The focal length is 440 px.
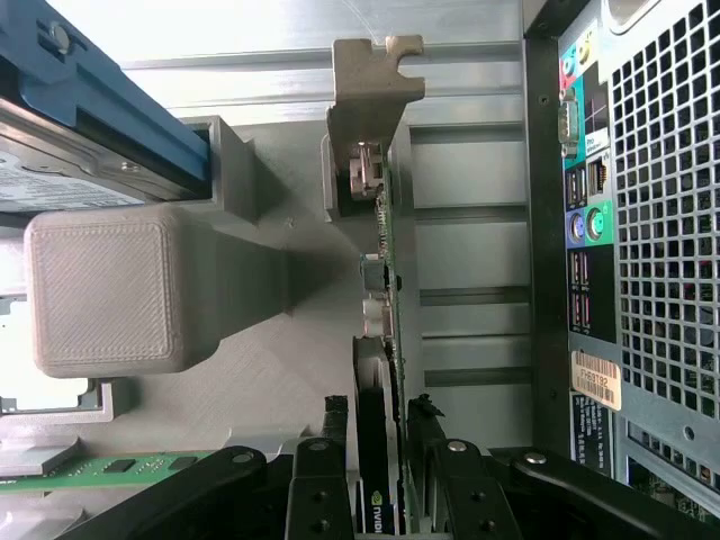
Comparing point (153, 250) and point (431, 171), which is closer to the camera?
point (153, 250)

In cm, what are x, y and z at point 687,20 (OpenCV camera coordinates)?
(9.2, -7.1, 12.2)

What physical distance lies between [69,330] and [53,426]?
0.598 feet

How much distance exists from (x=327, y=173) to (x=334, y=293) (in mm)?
61

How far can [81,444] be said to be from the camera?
213mm

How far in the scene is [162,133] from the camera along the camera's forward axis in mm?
139

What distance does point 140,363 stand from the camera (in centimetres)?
7.3

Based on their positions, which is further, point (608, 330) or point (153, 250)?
point (608, 330)

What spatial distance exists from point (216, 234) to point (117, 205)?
0.111 metres

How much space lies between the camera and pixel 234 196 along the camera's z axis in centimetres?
18.6

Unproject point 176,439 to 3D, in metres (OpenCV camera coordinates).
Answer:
(-0.089, 0.080, 0.213)

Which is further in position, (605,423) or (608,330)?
(605,423)

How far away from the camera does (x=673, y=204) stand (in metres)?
0.130

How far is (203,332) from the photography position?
0.079 metres

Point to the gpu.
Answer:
[381,262]

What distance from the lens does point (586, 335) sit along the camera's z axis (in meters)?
0.182

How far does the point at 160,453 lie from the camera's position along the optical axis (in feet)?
0.692

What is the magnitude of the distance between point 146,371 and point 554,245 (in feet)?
0.580
